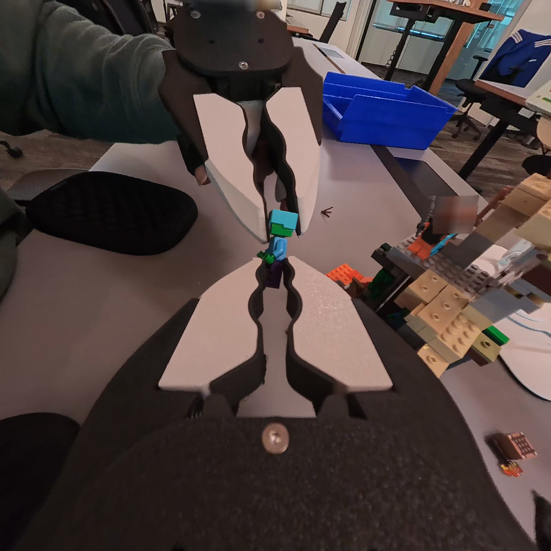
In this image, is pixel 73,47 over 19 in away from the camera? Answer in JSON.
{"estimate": false}

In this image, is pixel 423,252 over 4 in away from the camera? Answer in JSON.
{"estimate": true}

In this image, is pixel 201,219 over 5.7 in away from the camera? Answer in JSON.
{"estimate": true}

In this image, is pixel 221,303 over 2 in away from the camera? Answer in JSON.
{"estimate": true}

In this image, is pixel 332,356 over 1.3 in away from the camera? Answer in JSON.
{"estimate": true}

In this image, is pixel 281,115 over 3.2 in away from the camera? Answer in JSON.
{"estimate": true}

